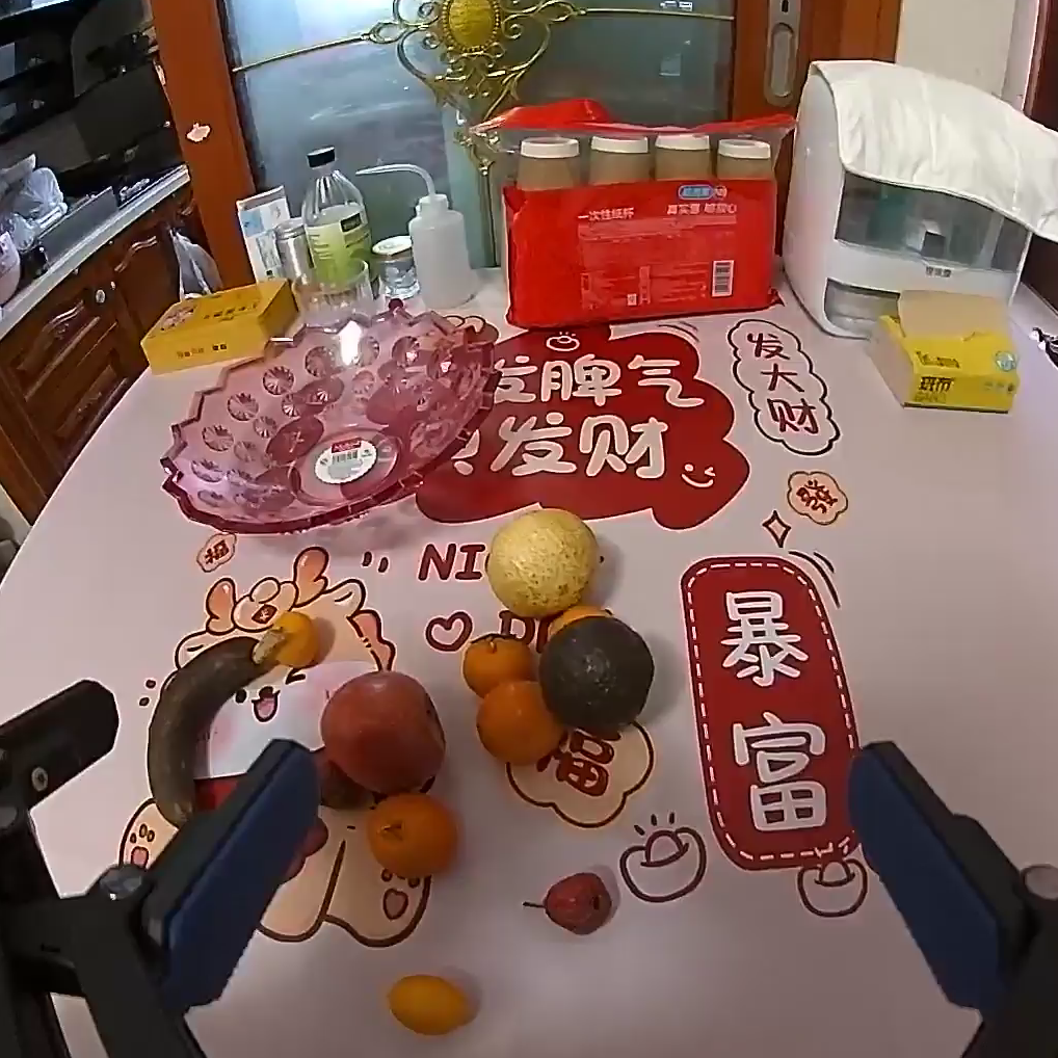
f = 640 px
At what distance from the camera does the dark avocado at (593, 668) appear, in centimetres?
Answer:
29 centimetres
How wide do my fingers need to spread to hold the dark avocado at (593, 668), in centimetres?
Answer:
6 centimetres
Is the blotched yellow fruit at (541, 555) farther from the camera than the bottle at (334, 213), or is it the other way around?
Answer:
the bottle
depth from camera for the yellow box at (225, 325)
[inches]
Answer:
24 inches
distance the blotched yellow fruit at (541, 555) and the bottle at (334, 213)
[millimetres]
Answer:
523 millimetres
